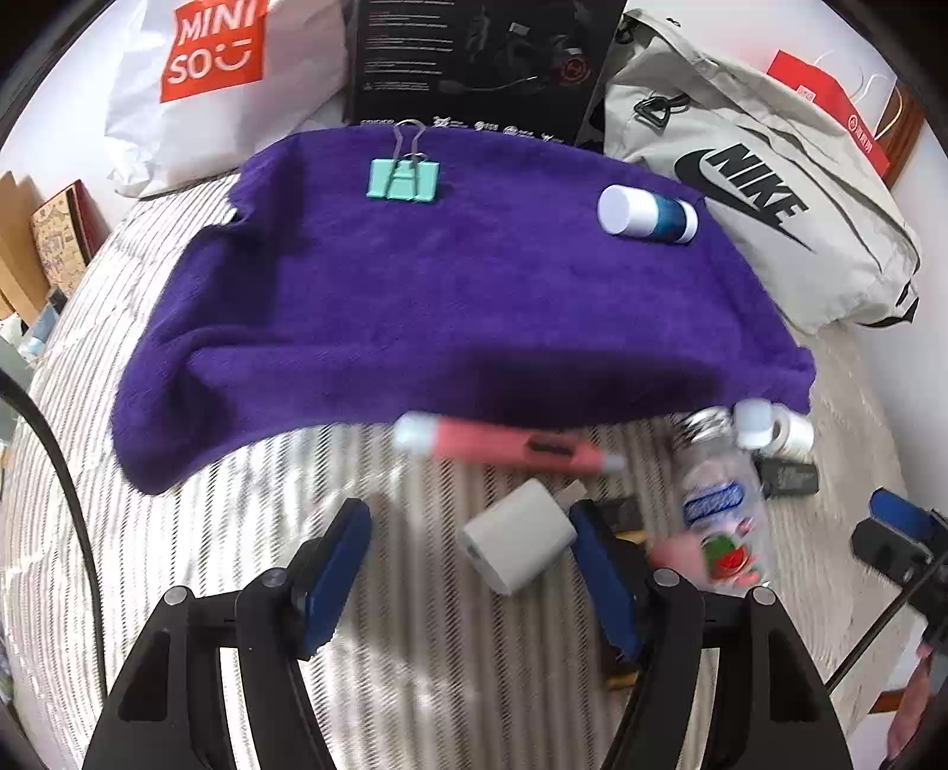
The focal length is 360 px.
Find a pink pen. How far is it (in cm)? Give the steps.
Pixel: (419, 434)
Endpoints: (507, 466), (513, 428)
Size in pixels = sqrt((513 - 507)**2 + (466 - 428)**2) = 38 px
Actual size ~ 1.4 cm
Distance = focal length * actual size / size in pixels = 360 * 1.4 / 38 = 13.3 cm
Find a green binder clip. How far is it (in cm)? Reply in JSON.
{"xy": [406, 177], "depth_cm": 19.1}
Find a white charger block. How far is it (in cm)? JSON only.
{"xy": [511, 541], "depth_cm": 10.0}
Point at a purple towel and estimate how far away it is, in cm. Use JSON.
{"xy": [492, 300], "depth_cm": 17.1}
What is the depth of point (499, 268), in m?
0.183
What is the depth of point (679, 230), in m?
0.214
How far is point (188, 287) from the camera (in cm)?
10.8
